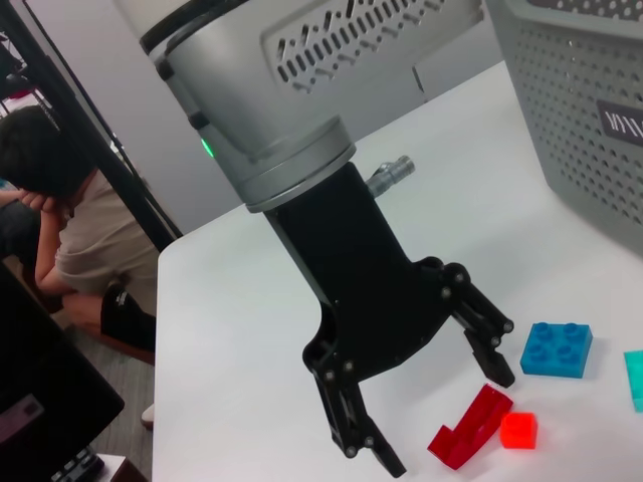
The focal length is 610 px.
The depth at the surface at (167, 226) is 109.6 cm.
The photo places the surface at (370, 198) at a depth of 25.9 cm.
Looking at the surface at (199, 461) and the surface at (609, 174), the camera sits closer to the surface at (609, 174).
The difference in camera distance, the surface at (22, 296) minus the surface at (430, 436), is 25.2 cm.
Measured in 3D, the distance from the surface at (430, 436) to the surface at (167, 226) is 84.3 cm.
